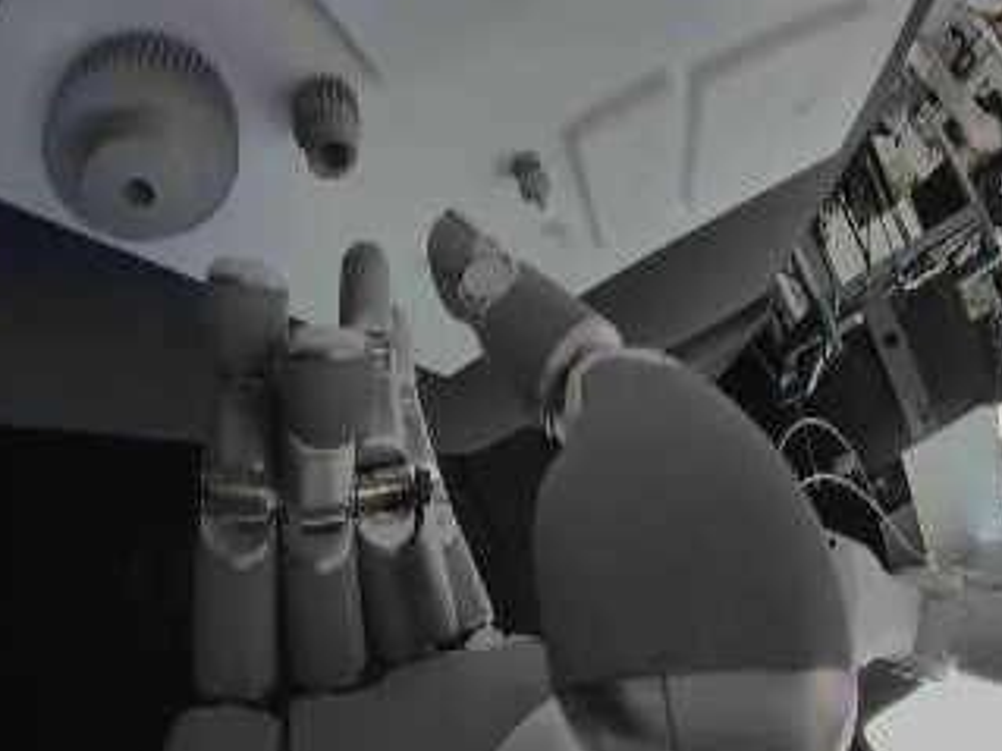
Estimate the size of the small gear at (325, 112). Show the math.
Real span ≈ 2.7 cm
Edges: (325, 76), (325, 177)
Apparent span = 177 - 76 = 101 px
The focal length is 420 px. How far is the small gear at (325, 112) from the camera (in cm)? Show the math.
Distance from the camera = focal length · real span / apparent span = 420 · 2.7 / 101 = 11.2 cm
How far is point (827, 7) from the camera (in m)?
0.130
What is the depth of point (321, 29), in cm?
9.8
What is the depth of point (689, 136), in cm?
19.5
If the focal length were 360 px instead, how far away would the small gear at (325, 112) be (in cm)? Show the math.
Distance from the camera = focal length · real span / apparent span = 360 · 2.7 / 101 = 9.6 cm
